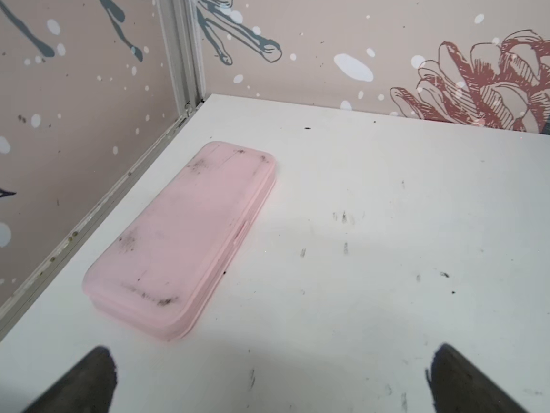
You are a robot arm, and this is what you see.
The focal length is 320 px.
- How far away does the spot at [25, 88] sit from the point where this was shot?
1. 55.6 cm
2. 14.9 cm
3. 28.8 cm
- 3. 28.8 cm
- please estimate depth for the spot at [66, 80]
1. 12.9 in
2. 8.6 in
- 1. 12.9 in
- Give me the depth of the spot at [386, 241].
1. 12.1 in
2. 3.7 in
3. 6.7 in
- 1. 12.1 in
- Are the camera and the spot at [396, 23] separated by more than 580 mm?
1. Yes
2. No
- 2. No
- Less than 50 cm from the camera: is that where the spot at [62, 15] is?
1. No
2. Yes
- 2. Yes
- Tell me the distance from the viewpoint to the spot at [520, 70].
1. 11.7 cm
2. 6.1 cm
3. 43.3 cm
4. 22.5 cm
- 3. 43.3 cm
